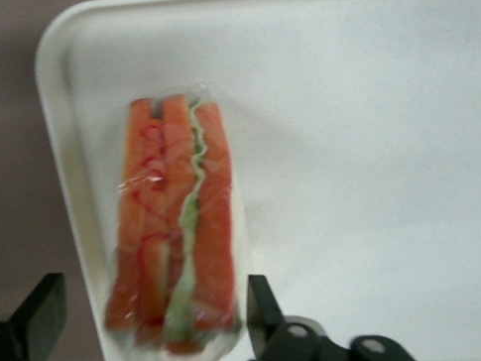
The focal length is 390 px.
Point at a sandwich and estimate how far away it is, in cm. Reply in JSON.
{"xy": [175, 237], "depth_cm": 13.7}
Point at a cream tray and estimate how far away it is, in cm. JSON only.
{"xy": [363, 116], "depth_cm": 20.0}
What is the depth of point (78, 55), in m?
0.190
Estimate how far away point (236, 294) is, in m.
0.119
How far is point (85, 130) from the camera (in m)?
0.205
